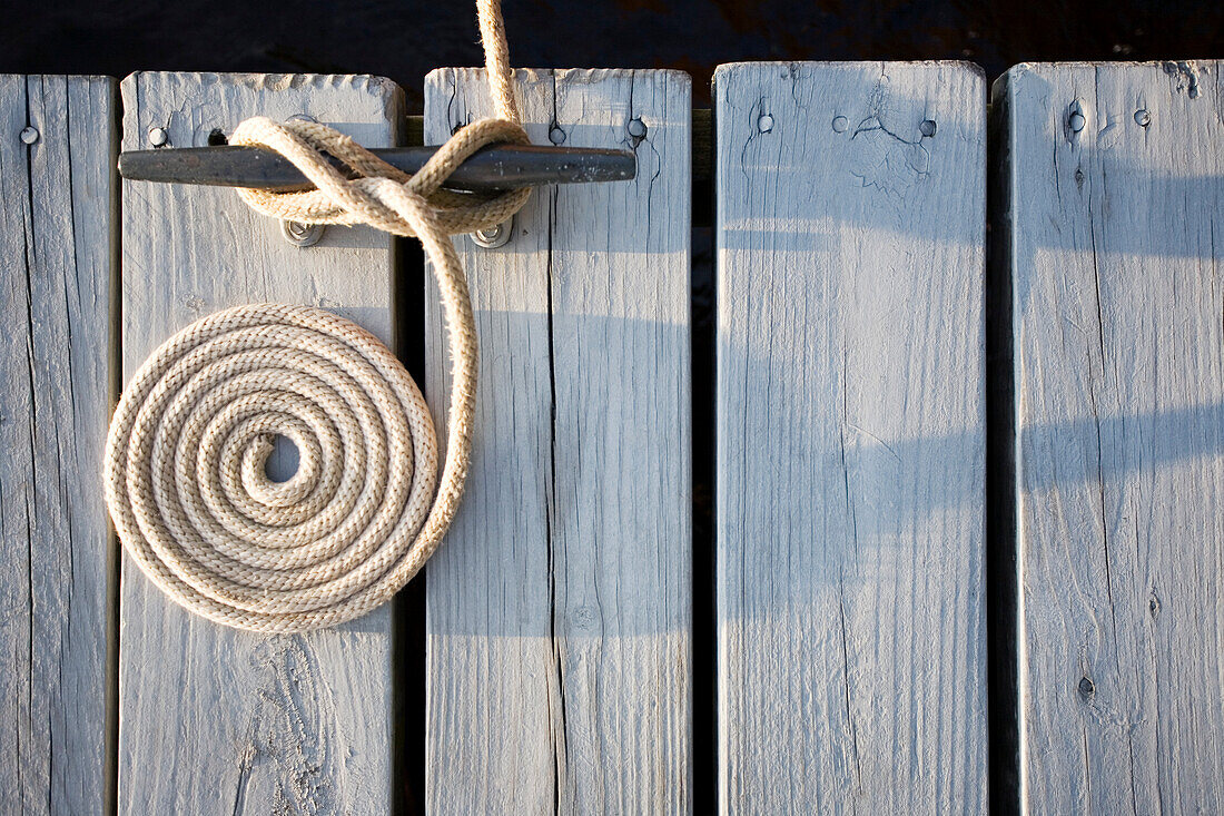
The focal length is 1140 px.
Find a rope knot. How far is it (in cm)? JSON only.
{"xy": [375, 178], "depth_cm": 56.2}
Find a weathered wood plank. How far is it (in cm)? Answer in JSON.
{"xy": [849, 436], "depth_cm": 62.9}
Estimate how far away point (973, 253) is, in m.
0.629
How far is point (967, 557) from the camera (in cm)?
62.9
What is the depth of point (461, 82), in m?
0.624
